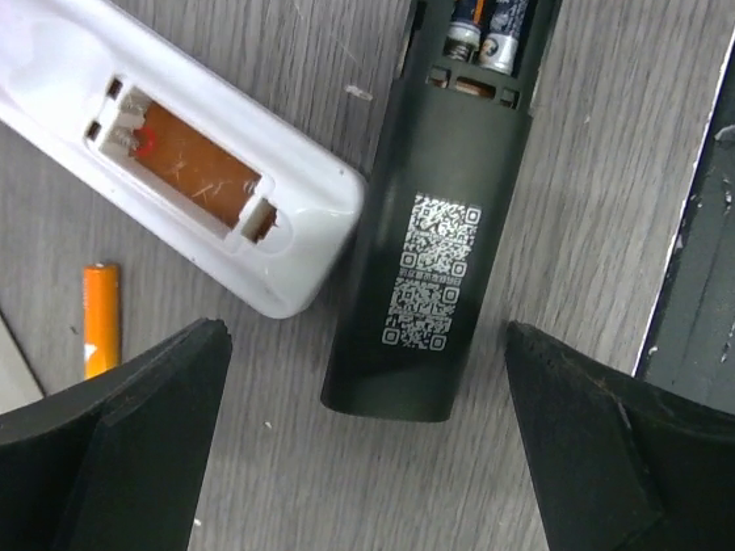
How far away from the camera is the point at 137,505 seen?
0.309ft

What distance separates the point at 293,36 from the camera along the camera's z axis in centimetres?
15.1

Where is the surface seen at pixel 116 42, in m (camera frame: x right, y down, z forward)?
(-0.070, -0.065, 0.143)

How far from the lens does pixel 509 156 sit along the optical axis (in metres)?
0.133

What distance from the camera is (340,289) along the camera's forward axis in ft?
0.529

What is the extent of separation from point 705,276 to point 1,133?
0.744 ft

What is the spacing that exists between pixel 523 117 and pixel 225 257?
8.9 cm

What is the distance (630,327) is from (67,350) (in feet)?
0.616

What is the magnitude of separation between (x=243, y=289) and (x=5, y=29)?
10.3 cm

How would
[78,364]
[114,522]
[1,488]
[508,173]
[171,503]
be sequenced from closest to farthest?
1. [1,488]
2. [114,522]
3. [171,503]
4. [508,173]
5. [78,364]

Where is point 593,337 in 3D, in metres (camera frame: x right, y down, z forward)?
(0.066, 0.018, 0.149)

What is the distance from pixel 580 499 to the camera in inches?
3.82

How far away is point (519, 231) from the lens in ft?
0.485

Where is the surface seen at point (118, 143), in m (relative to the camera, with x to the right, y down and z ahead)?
(-0.072, -0.038, 0.149)

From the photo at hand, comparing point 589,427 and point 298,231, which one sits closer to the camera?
point 589,427

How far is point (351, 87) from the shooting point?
150 mm

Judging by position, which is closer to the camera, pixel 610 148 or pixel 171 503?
pixel 171 503

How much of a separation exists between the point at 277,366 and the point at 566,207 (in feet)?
0.335

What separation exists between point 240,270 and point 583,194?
99mm

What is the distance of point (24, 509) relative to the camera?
0.211 ft

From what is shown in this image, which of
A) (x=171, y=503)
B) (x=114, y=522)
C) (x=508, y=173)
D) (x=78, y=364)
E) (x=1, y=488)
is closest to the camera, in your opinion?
(x=1, y=488)

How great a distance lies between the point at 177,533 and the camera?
11.3 cm

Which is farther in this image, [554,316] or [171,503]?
[554,316]
